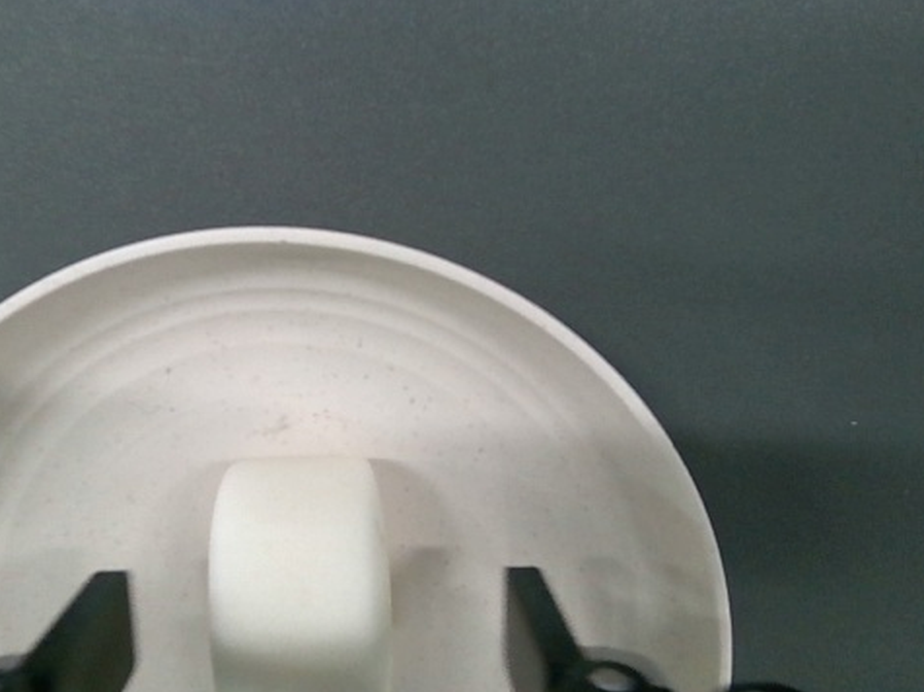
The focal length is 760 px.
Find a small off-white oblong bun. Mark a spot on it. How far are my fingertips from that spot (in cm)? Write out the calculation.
Where the fingertips would meet: pixel (320, 627), depth: about 16.4 cm
Small off-white oblong bun: pixel (300, 597), depth: about 14.5 cm
Forward = object depth - fingertip depth = 14.5 - 16.4 = -1.9 cm
Right of the fingertips: about -0.3 cm
Down from the fingertips: about -1.3 cm
Straight-line distance = sqrt(forward^2 + right^2 + down^2) = sqrt((-1.9)^2 + (-0.3)^2 + (-1.3)^2) = 2.3 cm
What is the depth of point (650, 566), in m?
0.173
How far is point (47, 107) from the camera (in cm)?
17.4
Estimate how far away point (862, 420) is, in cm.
18.4
